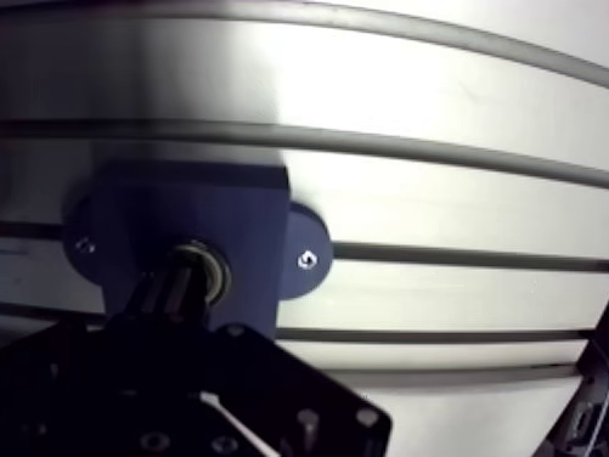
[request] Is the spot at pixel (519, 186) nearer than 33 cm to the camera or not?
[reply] Yes.
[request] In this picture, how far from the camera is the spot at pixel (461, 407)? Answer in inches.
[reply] Its depth is about 9.9 in.
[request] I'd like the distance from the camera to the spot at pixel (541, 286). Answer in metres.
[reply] The depth is 0.230 m.
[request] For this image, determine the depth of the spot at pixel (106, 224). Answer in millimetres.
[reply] The depth is 166 mm.
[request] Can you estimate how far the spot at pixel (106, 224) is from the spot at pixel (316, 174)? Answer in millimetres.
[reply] Just about 86 mm.
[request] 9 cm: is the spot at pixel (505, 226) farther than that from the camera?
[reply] Yes.
